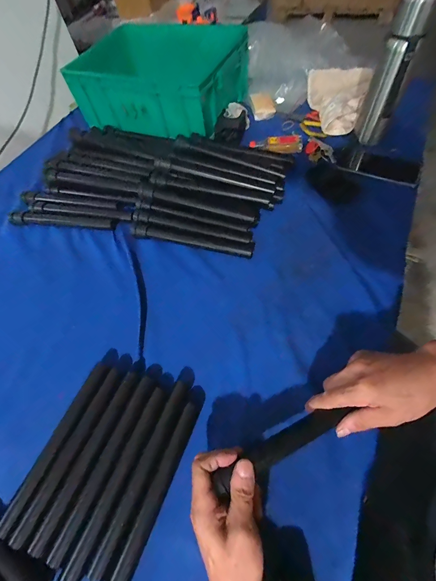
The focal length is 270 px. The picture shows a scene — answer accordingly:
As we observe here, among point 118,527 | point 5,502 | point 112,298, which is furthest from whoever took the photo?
point 112,298

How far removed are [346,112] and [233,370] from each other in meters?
0.658

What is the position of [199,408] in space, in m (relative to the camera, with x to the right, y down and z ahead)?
(-0.026, 0.168, 0.384)

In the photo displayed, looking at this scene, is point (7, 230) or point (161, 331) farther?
point (7, 230)

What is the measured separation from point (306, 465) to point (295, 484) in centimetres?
2.7

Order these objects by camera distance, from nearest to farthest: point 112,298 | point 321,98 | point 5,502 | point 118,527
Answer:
point 118,527 → point 5,502 → point 112,298 → point 321,98

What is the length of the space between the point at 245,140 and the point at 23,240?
0.599 meters

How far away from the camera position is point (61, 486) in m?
0.347

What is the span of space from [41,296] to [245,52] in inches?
31.15

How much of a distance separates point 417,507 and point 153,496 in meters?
0.380

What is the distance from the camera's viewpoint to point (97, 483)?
34.3 centimetres

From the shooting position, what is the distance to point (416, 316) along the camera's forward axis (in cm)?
122.3

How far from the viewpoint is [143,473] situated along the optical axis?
1.142 feet

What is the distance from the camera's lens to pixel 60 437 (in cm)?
37.1

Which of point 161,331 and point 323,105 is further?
point 323,105

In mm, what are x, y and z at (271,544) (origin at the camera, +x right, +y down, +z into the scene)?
(60, 281, 300)

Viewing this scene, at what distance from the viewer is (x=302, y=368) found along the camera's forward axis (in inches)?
15.39

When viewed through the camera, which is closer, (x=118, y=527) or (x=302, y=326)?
(x=118, y=527)

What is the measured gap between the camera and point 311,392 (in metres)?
0.367

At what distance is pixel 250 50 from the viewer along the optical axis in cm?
74.1

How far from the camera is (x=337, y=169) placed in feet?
1.968

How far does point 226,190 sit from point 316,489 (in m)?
0.505

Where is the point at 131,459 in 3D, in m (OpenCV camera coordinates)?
(-0.113, 0.220, 0.352)
